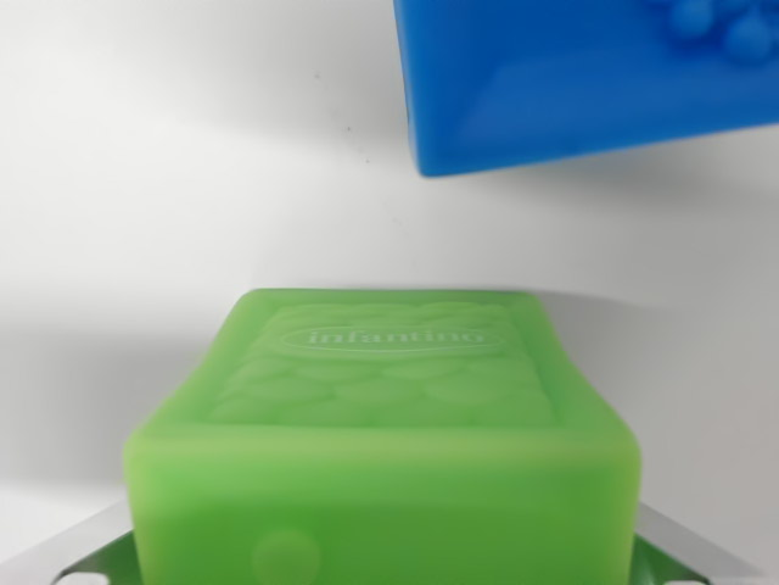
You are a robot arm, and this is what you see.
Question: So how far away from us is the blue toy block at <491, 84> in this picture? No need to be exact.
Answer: Roughly 6 centimeters from the viewpoint.

